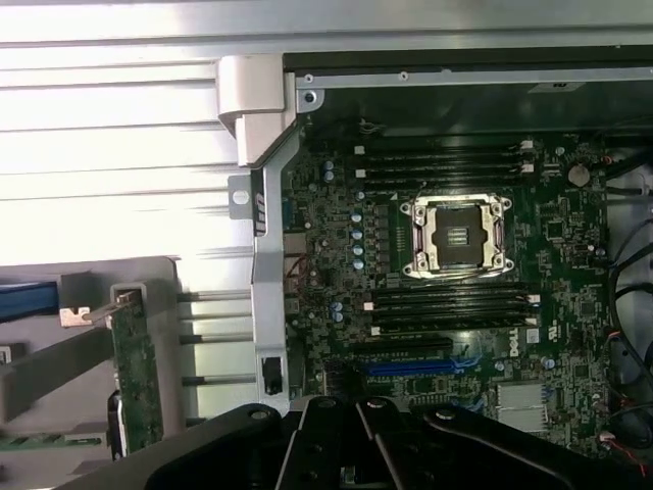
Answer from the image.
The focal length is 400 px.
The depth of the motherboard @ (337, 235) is 359 mm.
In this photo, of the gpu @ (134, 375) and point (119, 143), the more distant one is point (119, 143).
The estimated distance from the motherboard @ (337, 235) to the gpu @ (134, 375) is 200 mm.
